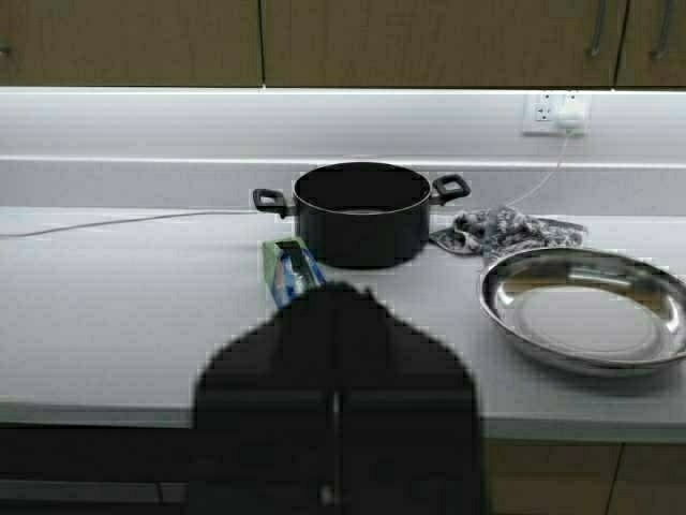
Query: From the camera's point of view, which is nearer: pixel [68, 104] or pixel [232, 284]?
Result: pixel [232, 284]
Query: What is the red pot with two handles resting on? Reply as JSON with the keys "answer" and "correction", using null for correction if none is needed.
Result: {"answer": "the white countertop", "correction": "the pot with two handles is black, not red"}
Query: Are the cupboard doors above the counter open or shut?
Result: They are shut.
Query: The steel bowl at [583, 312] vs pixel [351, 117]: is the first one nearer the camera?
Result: yes
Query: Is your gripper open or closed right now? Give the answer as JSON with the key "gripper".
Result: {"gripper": "closed"}
